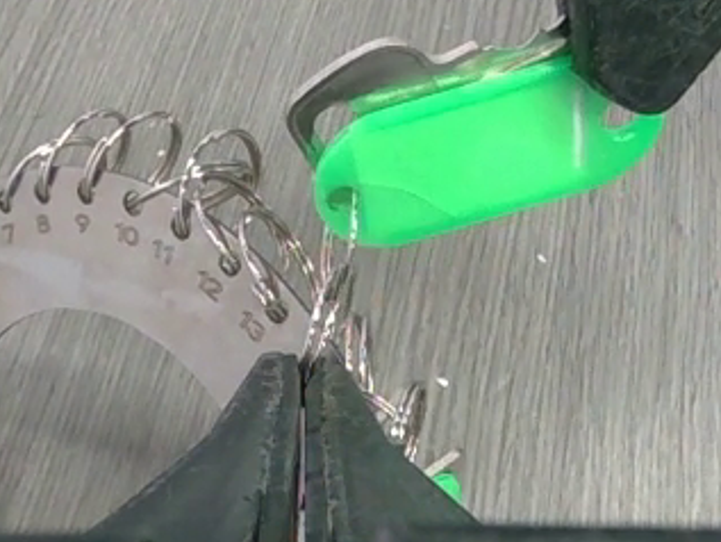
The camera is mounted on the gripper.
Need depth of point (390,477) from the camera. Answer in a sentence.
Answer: From the viewpoint of this photo, point (390,477) is 0.095 m away.
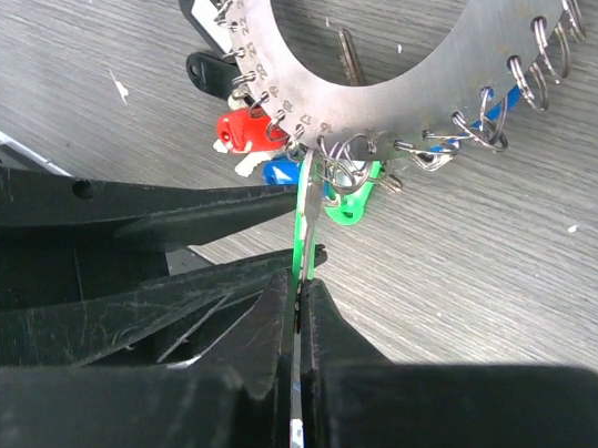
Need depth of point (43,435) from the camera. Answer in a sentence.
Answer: From the viewpoint of this photo, point (43,435) is 0.032 m away.
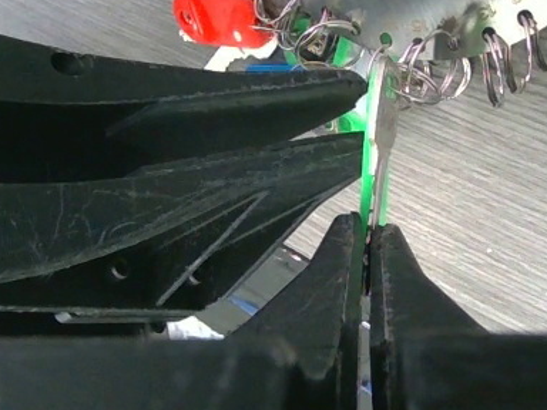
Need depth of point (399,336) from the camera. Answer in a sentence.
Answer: From the viewpoint of this photo, point (399,336) is 0.078 m away.
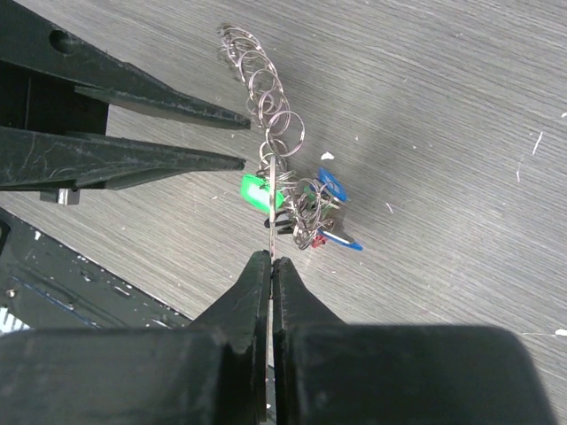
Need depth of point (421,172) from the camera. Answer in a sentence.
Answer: From the viewpoint of this photo, point (421,172) is 0.299 m away.
